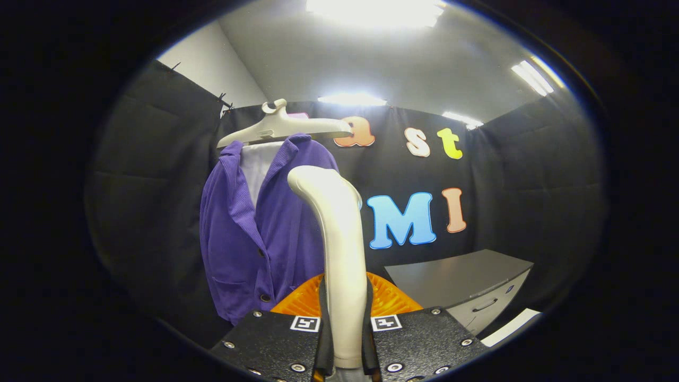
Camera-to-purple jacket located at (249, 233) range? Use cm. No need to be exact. About 28 cm.
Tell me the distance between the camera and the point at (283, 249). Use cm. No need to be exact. The point at (283, 249) sits about 30 cm away.
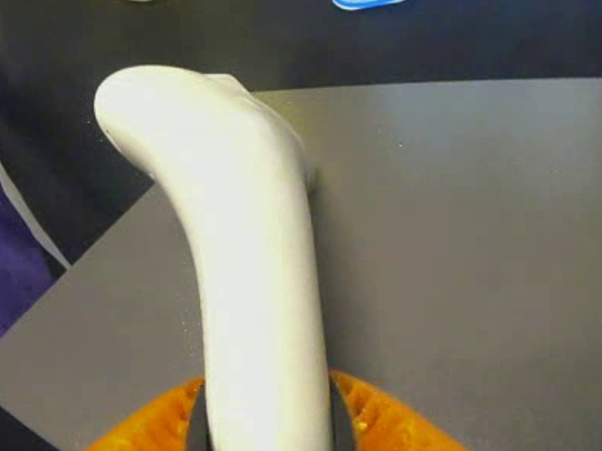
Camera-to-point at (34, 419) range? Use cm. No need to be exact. About 18 cm.
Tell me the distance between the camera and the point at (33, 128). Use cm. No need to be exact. The point at (33, 128) sits about 91 cm away.
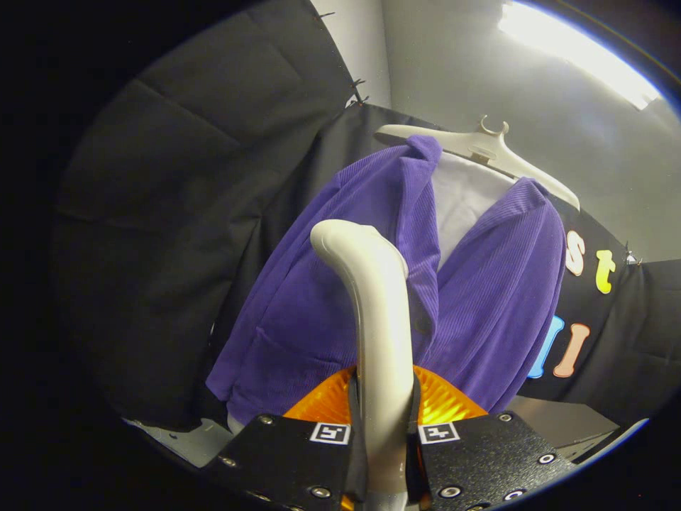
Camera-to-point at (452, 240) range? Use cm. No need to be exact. About 25 cm.
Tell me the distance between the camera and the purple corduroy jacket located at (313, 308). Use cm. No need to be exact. The purple corduroy jacket located at (313, 308) sits about 26 cm away.
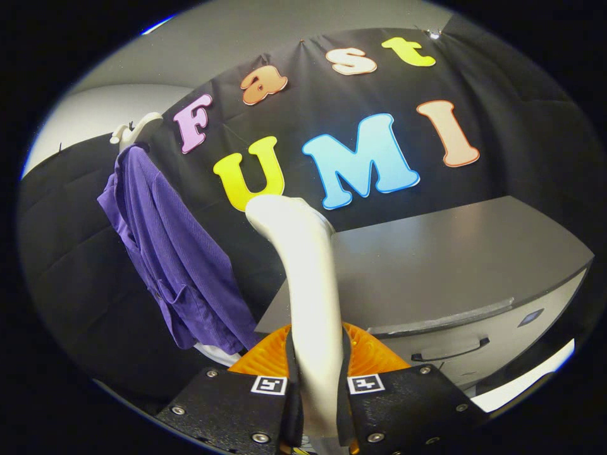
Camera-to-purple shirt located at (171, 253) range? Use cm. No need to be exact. About 34 cm.
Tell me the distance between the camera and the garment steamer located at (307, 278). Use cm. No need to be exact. The garment steamer located at (307, 278) sits about 12 cm away.
